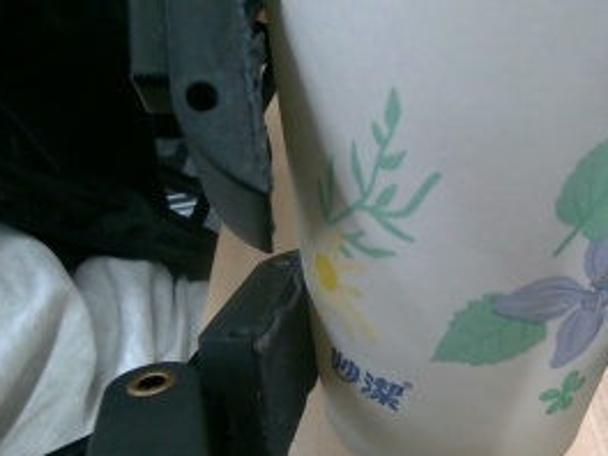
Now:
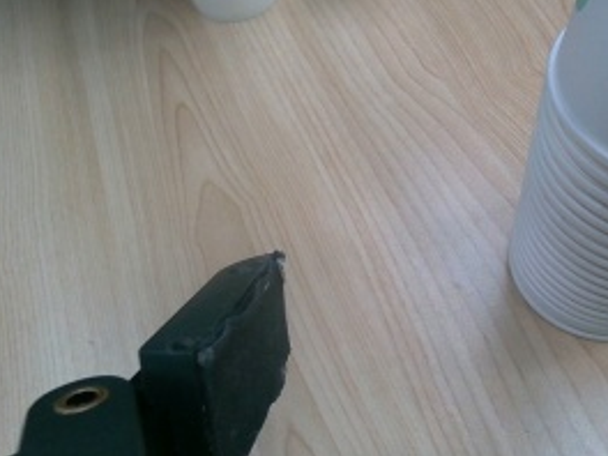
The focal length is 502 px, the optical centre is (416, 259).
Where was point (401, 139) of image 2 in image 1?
out of view
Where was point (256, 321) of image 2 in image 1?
on the gripper
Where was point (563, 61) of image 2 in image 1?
out of view
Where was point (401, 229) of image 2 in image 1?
out of view
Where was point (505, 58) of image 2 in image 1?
out of view
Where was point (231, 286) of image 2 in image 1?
on the gripper
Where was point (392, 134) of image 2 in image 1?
out of view
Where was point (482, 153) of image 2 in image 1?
out of view
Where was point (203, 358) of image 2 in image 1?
on the gripper
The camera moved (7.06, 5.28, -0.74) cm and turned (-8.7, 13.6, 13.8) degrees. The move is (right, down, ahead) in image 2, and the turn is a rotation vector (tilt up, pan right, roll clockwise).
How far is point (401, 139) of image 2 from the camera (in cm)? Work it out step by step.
In image 1: out of view, so can't triangulate
Depth by eye ≈ 24.4 cm
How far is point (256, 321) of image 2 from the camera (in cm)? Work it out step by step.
In image 1: it moves with the camera, so can't triangulate
Depth by eye ≈ 8.1 cm
